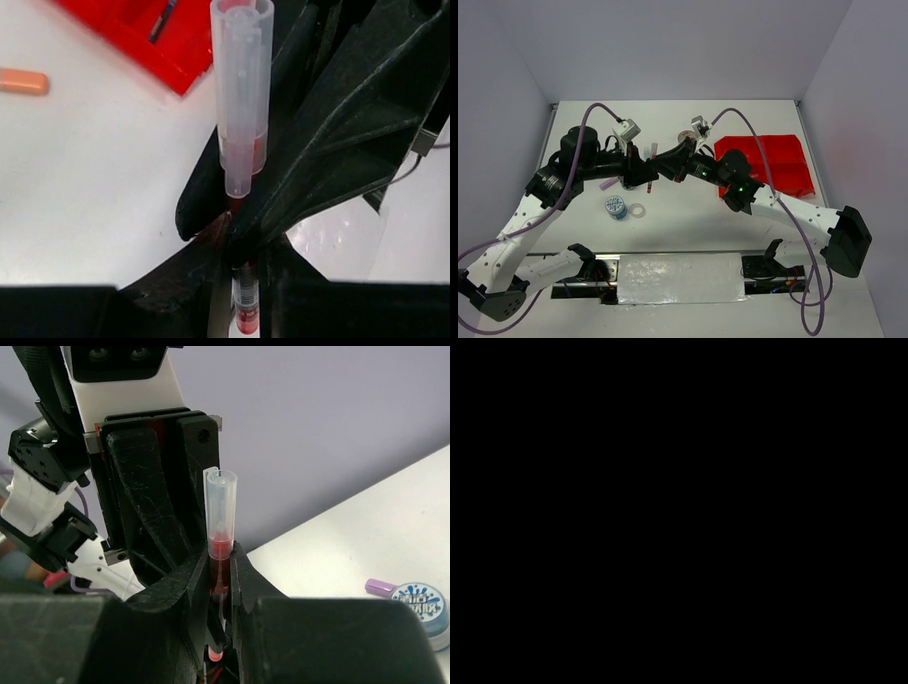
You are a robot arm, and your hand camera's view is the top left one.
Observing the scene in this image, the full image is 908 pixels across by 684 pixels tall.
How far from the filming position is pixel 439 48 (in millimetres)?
102

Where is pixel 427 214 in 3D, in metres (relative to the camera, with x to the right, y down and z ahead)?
(0.323, 0.073, 0.616)

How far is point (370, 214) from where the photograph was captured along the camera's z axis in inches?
22.61

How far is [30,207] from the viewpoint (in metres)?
0.426

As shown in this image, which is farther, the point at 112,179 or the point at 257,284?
the point at 112,179

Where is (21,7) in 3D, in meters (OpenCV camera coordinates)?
(-0.232, -0.184, 0.486)

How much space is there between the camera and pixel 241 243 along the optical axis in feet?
0.361

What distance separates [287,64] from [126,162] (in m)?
0.381

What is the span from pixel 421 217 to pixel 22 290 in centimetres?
66.7

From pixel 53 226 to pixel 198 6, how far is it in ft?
1.147

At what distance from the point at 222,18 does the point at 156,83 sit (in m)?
0.456

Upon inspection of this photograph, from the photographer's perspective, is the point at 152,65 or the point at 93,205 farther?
the point at 152,65

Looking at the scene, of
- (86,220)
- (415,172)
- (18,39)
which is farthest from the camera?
(415,172)

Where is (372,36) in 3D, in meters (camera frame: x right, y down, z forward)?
(0.038, -0.034, 0.102)

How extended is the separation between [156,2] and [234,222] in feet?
1.660

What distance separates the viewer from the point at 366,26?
4.05 inches

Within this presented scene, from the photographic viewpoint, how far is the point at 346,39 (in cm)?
10.6

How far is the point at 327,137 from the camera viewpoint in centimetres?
11.3

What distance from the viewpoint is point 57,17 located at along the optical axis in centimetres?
49.8

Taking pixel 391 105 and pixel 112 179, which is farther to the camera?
pixel 112 179

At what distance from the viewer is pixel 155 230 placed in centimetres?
46.2

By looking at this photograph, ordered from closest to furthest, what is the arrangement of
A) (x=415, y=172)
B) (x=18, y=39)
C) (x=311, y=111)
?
1. (x=311, y=111)
2. (x=18, y=39)
3. (x=415, y=172)

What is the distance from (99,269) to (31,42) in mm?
266
